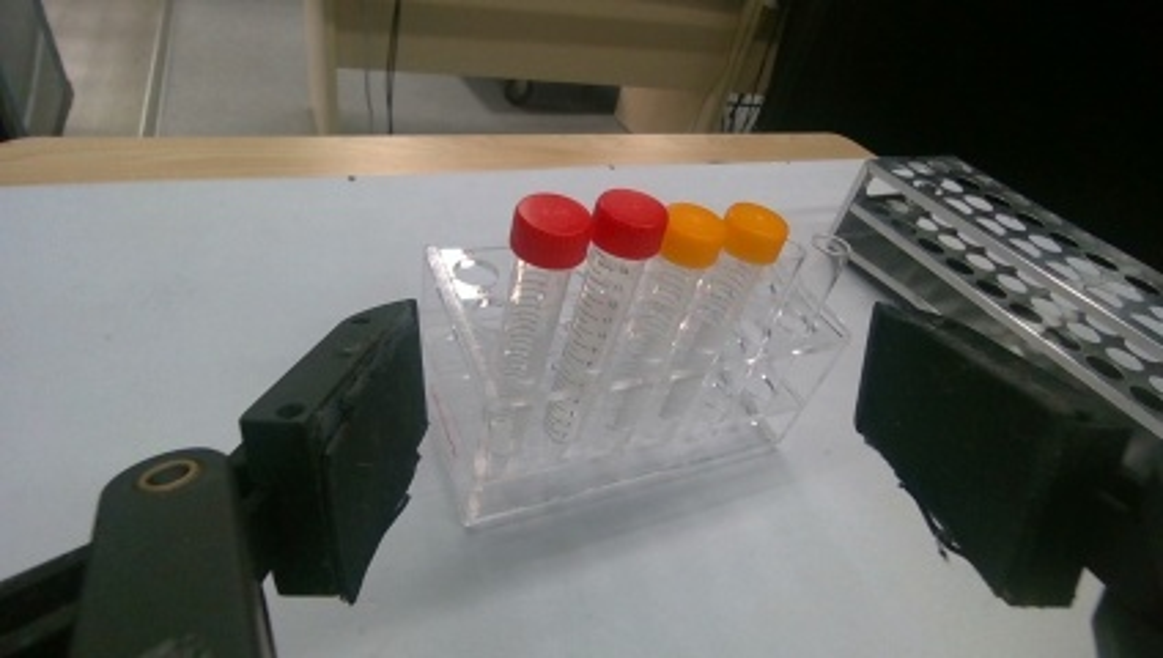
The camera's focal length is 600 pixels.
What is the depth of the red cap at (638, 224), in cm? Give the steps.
True size ~ 1.9 cm
Edge pixels: (596, 224), (665, 224)
Size in the image = 665 - 596 = 69 px
Depth = focal length * true size / size in the image = 600 * 1.9 / 69 = 16.5 cm
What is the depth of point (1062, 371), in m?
0.320
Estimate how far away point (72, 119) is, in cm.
162.3
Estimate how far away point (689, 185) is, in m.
0.485
